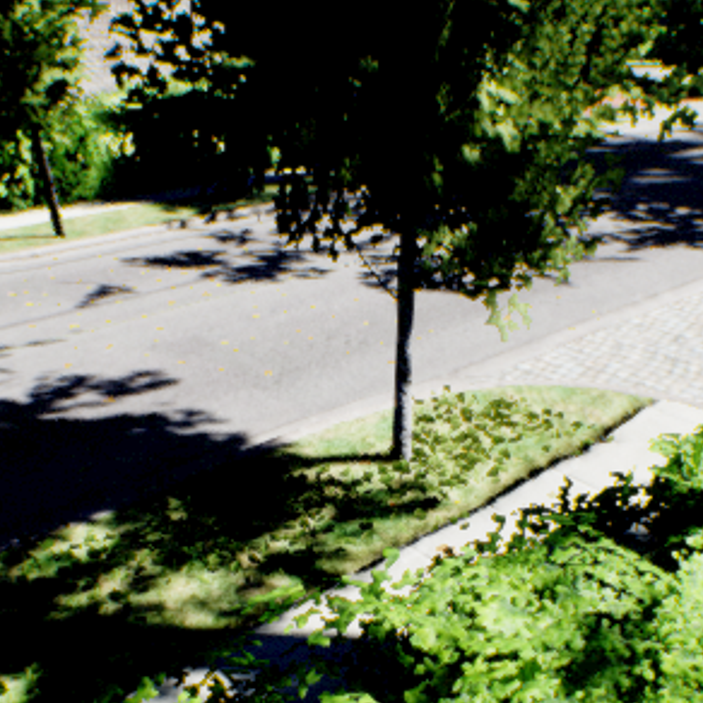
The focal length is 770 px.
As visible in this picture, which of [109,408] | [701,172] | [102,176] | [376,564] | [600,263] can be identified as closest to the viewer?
[376,564]

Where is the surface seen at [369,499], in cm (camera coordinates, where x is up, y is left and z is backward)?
(-124, -15, -619)

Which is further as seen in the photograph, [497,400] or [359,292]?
[359,292]

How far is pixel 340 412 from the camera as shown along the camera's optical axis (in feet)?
26.1

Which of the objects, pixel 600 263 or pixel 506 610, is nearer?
pixel 506 610

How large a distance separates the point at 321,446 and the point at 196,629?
2.58 meters

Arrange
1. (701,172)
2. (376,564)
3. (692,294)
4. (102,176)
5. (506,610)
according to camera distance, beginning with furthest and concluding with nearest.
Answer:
(701,172)
(102,176)
(692,294)
(376,564)
(506,610)

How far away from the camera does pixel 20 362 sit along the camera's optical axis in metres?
9.55

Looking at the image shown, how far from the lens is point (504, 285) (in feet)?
16.6

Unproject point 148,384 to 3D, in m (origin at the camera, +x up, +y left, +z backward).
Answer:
(-0.43, 2.30, -8.84)

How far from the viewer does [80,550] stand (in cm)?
566

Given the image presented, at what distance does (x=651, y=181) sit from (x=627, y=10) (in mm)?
14044

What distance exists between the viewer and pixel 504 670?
2.70 metres

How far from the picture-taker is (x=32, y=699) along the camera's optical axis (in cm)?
417

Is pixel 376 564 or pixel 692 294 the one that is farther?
pixel 692 294

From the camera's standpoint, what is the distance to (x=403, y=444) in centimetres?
667

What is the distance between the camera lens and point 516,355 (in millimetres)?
9194

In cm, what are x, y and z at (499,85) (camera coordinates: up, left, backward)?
(155, -91, -513)

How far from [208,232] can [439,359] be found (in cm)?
780

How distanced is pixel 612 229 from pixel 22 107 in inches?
400

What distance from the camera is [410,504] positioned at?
610 centimetres

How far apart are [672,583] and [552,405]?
4.34 m

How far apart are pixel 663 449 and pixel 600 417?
8.97ft
